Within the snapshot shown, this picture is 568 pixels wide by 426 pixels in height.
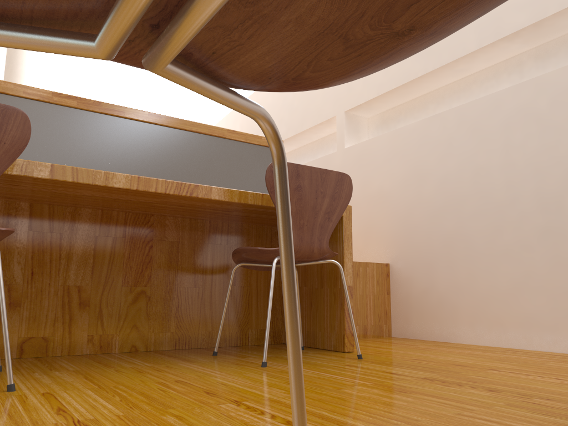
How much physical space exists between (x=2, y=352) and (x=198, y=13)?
1861 millimetres

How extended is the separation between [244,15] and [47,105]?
1.96 meters

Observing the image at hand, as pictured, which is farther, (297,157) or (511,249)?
(297,157)

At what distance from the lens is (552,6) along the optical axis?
219 cm

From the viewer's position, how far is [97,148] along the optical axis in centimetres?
203

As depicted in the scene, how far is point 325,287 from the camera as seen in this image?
2.12m

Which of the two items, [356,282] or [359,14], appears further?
[356,282]

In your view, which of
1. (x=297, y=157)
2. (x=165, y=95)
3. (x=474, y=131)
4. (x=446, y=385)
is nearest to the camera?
(x=446, y=385)

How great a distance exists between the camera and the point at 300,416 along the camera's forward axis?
0.40m

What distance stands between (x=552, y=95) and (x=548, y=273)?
0.78 m

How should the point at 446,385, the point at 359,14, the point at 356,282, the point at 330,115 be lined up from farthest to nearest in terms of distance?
the point at 330,115, the point at 356,282, the point at 446,385, the point at 359,14

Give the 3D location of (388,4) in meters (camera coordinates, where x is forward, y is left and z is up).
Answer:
(0.24, -0.05, 0.10)

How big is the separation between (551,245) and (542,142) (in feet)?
1.49

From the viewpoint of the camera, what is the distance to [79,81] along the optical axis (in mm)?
6883

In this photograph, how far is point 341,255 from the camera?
2050mm

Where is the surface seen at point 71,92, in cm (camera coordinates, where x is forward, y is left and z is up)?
(726, 314, 178)

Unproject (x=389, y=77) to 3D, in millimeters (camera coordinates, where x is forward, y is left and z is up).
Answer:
(3021, -645, 833)

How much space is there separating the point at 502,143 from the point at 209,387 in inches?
71.8

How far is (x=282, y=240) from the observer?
401 mm

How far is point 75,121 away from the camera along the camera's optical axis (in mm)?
1998

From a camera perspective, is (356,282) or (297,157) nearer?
(356,282)

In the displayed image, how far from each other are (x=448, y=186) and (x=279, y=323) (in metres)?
1.13

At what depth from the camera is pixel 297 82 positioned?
0.32 meters
